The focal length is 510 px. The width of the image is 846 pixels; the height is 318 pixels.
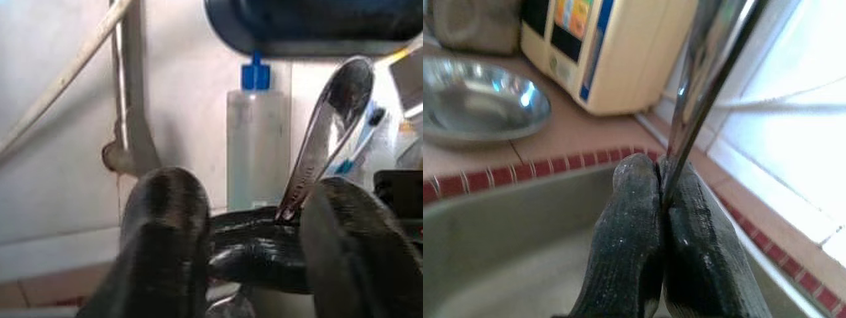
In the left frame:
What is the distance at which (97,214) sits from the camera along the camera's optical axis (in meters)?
0.505

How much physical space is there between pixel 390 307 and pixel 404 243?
0.015 metres

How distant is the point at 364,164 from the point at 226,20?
0.255 m

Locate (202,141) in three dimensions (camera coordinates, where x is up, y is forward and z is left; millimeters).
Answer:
(19, 559, 10)

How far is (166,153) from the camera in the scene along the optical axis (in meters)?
0.537

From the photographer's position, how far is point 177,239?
7.3cm

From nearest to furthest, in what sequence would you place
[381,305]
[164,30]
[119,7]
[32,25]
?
[381,305]
[119,7]
[32,25]
[164,30]

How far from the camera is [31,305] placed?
424 mm

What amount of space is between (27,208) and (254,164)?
230mm

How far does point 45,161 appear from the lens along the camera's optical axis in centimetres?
47.2

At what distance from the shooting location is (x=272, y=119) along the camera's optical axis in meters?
0.526

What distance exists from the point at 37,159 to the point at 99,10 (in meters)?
0.156

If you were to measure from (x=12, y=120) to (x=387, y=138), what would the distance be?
1.405 feet

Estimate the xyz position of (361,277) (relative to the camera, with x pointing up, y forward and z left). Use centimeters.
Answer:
(-1.6, 6.5, -2.0)

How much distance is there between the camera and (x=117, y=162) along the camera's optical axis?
0.488 meters

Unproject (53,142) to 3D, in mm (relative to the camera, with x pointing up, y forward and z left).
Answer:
(15, 474, 150)

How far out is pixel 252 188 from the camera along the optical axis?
0.526 m

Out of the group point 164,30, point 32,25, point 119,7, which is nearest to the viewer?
point 119,7

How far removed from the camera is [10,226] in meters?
0.463

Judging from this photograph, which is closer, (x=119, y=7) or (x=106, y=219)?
(x=119, y=7)

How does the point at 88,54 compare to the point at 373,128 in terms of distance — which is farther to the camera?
the point at 373,128

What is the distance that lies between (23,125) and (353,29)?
0.364 metres
